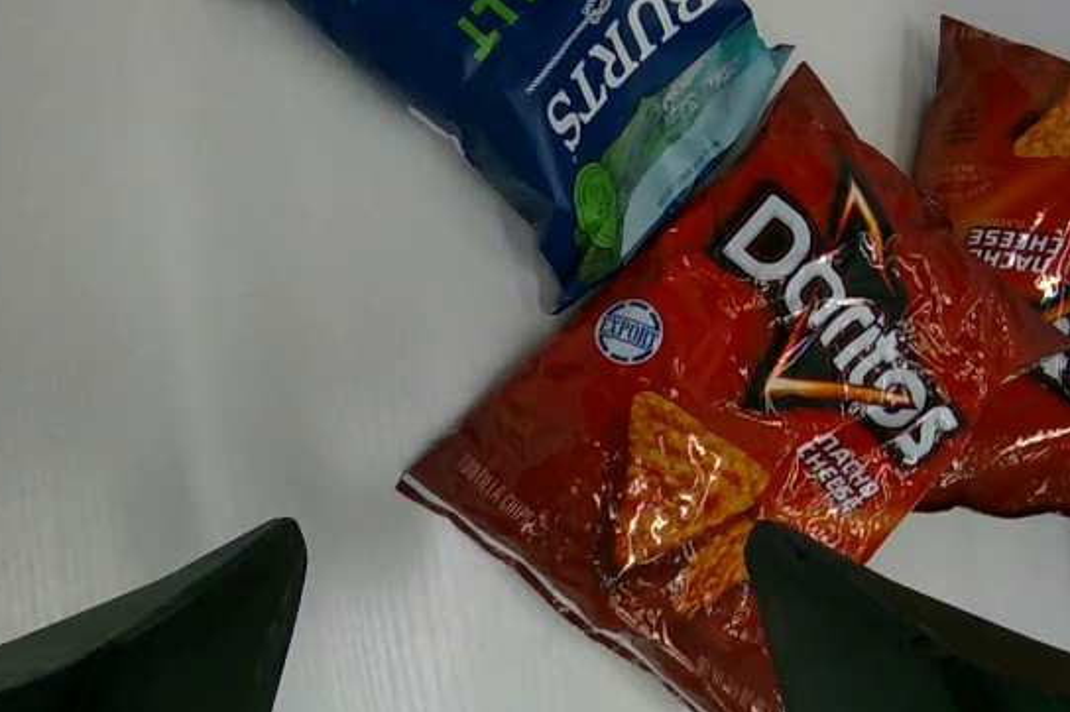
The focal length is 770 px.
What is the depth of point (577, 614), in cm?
27.8
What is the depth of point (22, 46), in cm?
22.7
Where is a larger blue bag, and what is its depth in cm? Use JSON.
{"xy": [596, 89], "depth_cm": 25.6}
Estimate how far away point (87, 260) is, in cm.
23.4
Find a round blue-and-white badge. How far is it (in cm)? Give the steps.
Position in the image: (630, 329)
Opposite edges: (596, 332), (661, 332)
Size in pixels = 661 − 596 = 65 px
Actual size ≈ 2.3 cm
Distance from the camera = focal length × actual size ÷ size in pixels = 770 × 2.3 ÷ 65 = 27.2 cm
